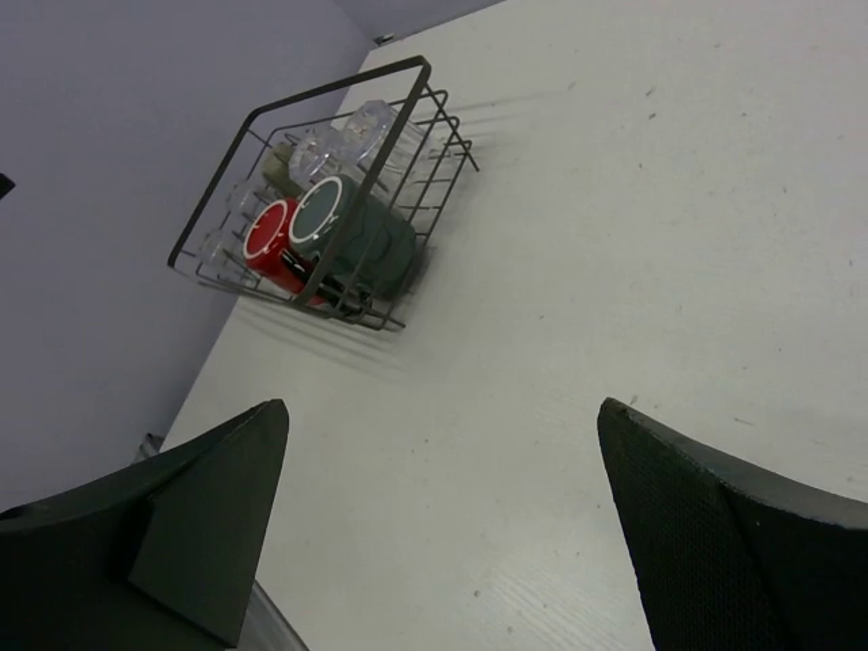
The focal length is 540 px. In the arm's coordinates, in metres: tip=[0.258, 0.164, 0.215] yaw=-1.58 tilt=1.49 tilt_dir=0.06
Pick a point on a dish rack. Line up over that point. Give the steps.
Dish rack: at (350, 304)
Going straight down, the gripper lands at: (691, 532)
Offset right in the picture ≈ -0.226 m
Offset up in the picture ≈ 0.222 m
Picture right, in the arm's axes = (cos(yaw), sin(yaw)) = (cos(-1.58), sin(-1.58)) = (-0.009, -1.000)
Picture up, in the arm's axes = (-sin(yaw), cos(yaw)) = (1.000, -0.009)
Move = offset right · picture right + offset up · picture up = -0.226 · (-0.009, -1.000) + 0.222 · (1.000, -0.009) = (0.224, 0.224) m
Target = tip + move = (0.258, 0.164) + (0.224, 0.224) = (0.482, 0.388) m
Distance to move = √(0.224² + 0.224²) = 0.317 m
Lined up already (within 0.02 m)? 0.317 ≥ 0.02, so no
